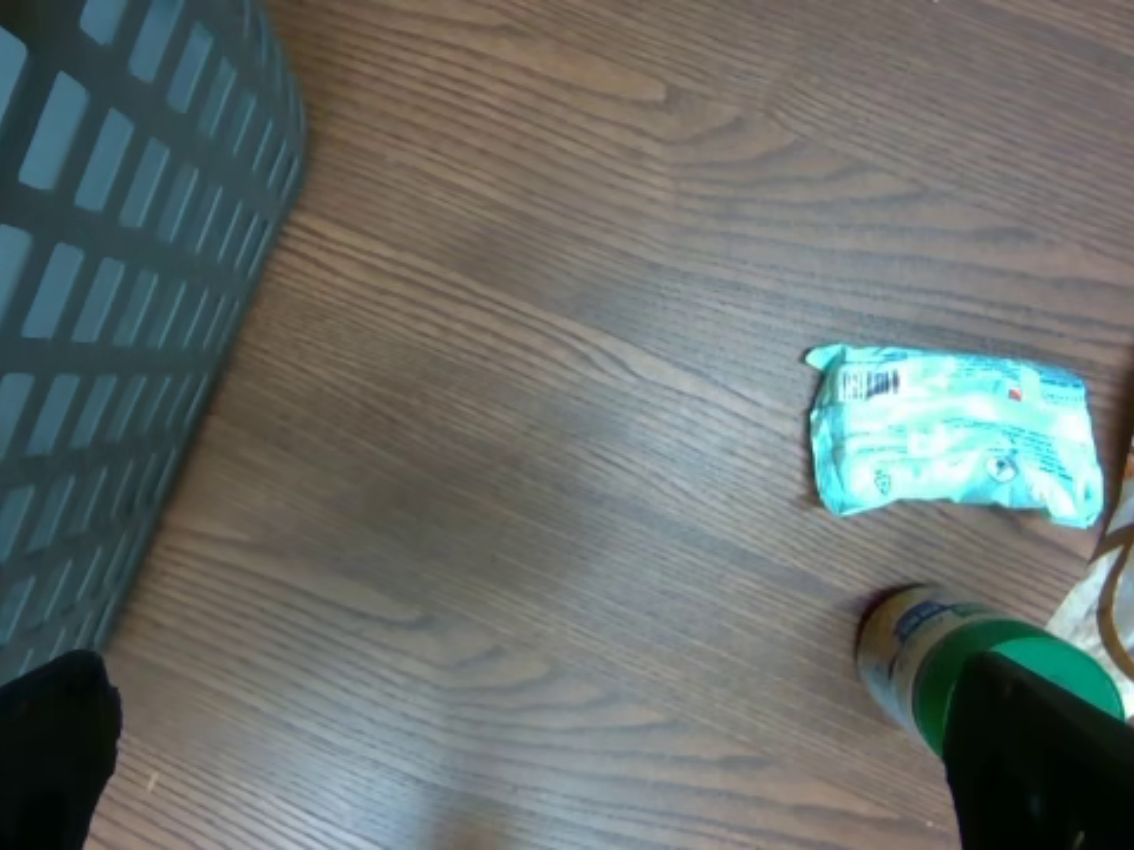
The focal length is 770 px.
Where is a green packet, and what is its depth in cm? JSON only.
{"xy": [941, 426], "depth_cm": 33.9}
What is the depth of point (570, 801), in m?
0.39
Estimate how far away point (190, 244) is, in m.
0.27
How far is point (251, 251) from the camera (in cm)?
33.4
